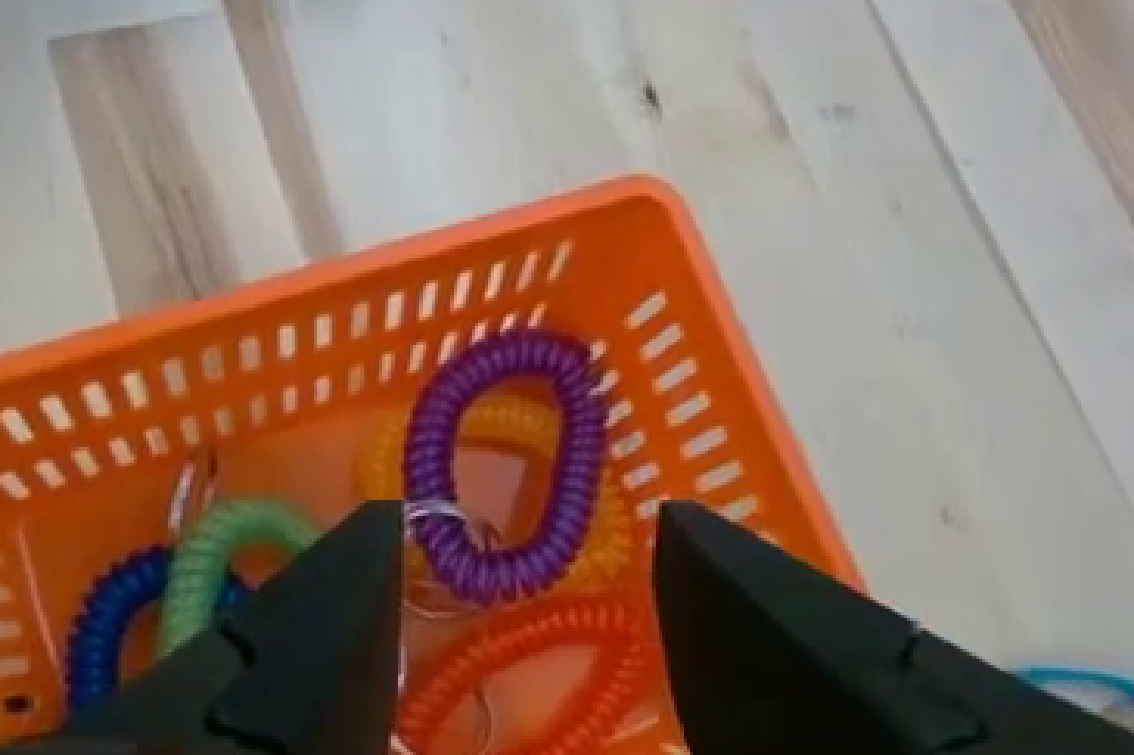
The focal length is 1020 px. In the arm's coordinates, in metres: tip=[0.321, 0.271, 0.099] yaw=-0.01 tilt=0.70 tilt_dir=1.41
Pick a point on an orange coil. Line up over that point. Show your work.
Orange coil: at (604, 622)
Going straight down, the gripper lands at: (425, 622)
Gap right in the picture ≈ 0.036 m
Gap up in the picture ≈ 0.000 m
Picture right, in the arm's axes = (cos(yaw), sin(yaw)) = (cos(-0.01), sin(-0.01)) = (1.000, -0.010)
Picture up, in the arm's axes = (-sin(yaw), cos(yaw)) = (0.010, 1.000)
Move = gap right × picture right + gap up × picture up = 0.036 × (1.000, -0.010) + 0.000 × (0.010, 1.000) = (0.036, 0.000) m
Target = tip + move = (0.321, 0.271) + (0.036, 0.000) = (0.357, 0.271) m
Distance to move = √(0.036² + 0.000²) = 0.036 m
Lined up before moving (within 0.02 m)? 0.036 ≥ 0.02, so no
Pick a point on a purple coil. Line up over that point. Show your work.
Purple coil: at (486, 576)
Going straight down, the gripper lands at: (425, 622)
Gap right in the picture ≈ 0.009 m
Gap up in the picture ≈ 0.007 m
Picture right, in the arm's axes = (cos(yaw), sin(yaw)) = (cos(-0.01), sin(-0.01)) = (1.000, -0.010)
Picture up, in the arm's axes = (-sin(yaw), cos(yaw)) = (0.010, 1.000)
Move = gap right × picture right + gap up × picture up = 0.009 × (1.000, -0.010) + 0.007 × (0.010, 1.000) = (0.009, 0.007) m
Target = tip + move = (0.321, 0.271) + (0.009, 0.007) = (0.330, 0.278) m
Distance to move = √(0.009² + 0.007²) = 0.011 m
Lined up before moving (within 0.02 m)? 0.011 < 0.02, so yes
